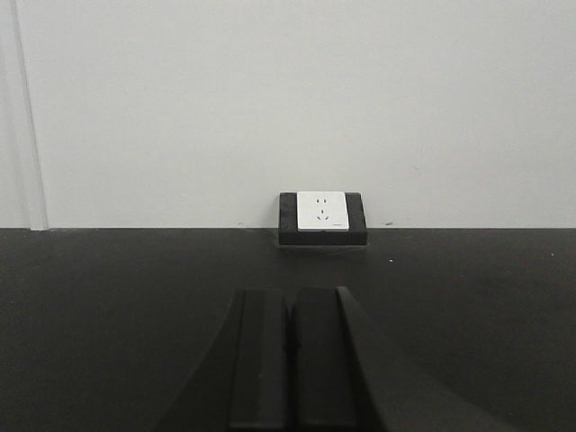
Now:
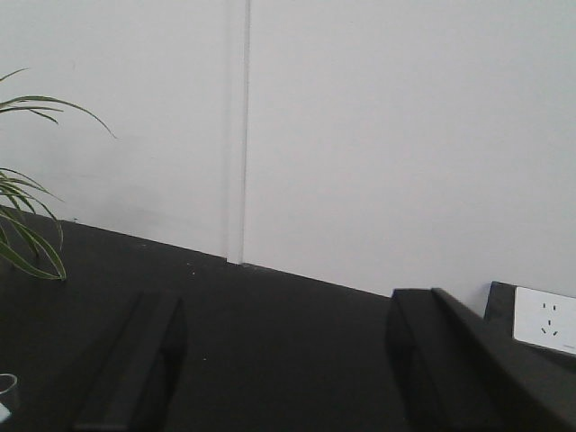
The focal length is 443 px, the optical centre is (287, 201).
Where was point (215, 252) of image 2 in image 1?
[16, 225]
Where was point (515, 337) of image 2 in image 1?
[299, 227]
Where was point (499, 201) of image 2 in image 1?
[272, 124]
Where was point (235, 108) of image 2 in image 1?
[9, 66]
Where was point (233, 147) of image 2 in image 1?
[14, 108]
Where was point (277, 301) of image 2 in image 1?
[90, 250]
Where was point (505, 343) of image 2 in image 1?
on the gripper
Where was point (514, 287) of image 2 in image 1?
[295, 193]
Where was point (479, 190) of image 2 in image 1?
[255, 117]
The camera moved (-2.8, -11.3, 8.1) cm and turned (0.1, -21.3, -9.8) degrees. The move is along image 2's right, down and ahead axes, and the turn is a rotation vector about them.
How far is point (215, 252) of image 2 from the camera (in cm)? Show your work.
Match in image 1: (16, 225)
Lens distortion: small
Without the rotation = (16, 225) rotated by (-0.1, 21.3, 9.8) degrees = (207, 195)
Disparity in y = 195 − 252 = -57 px
Pixels from centre = 195 − 201 = -6 px
Depth = (focal length × move down − pixels from centre × move ahead) / disparity = (443 × (-11.3) − (-6) × 8.1) / (-57) = (-5005.9 − (-48.6)) / (-57) = -4957.3 / (-57) = 87.0 cm
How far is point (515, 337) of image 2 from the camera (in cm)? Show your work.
Match in image 1: (299, 227)
Lens distortion: small
Without the rotation = (299, 227) rotated by (-0.1, 21.3, 9.8) degrees = (467, 247)
Disparity in y = 247 − 337 = -90 px
Pixels from centre = 247 − 201 = 46 px
Depth = (focal length × move down − pixels from centre × move ahead) / disparity = (443 × (-11.3) − 46 × 8.1) / (-90) = (-5005.9 − 372.6) / (-90) = -5378.5 / (-90) = 59.8 cm
